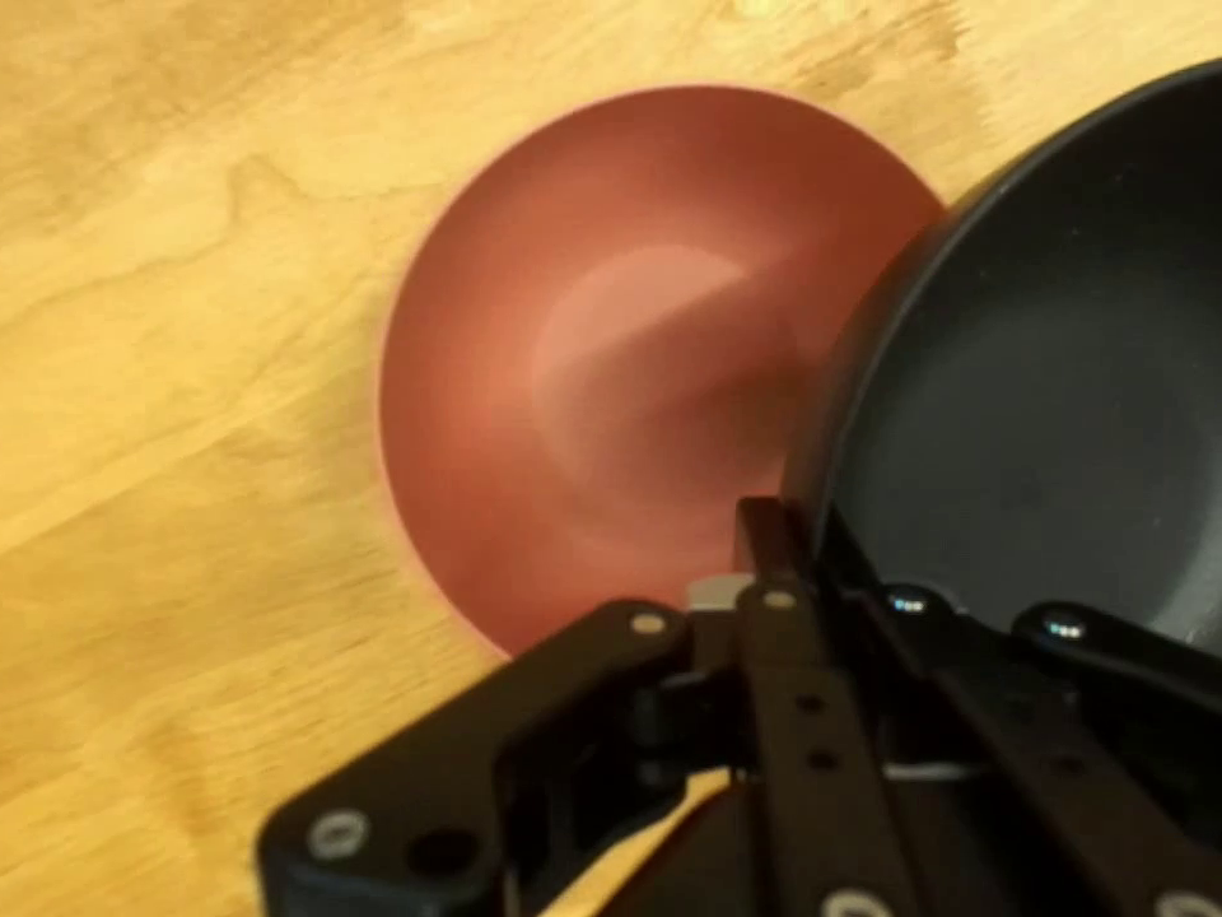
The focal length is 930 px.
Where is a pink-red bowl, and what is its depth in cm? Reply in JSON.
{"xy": [649, 263], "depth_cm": 30.2}
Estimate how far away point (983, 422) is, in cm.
21.0
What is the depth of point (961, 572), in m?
0.214
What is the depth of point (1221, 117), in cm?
16.6
